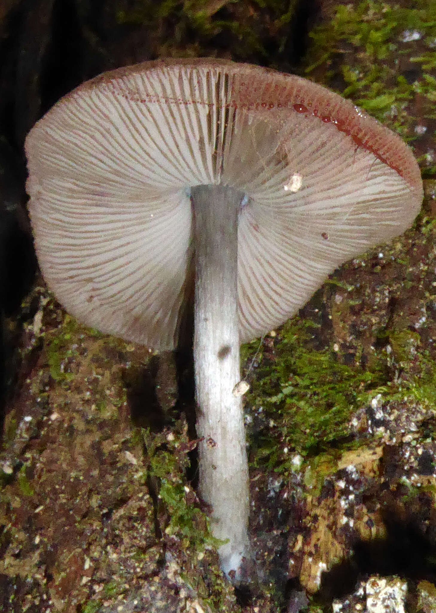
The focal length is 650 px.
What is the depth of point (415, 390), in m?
0.085
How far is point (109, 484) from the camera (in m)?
0.082
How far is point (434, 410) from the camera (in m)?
0.084
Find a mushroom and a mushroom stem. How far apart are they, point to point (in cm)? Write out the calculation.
Mushroom: at (209, 221), depth ≈ 8.1 cm
Mushroom stem: at (219, 372), depth ≈ 8.0 cm
Gap in the image plane ≈ 1.9 cm
Depth gap = 8.1 - 8.0 = 0.1 cm
Total distance = √(gap in the image plane² + depth gap²) = √(1.9² + 0.1²) = 1.9 cm
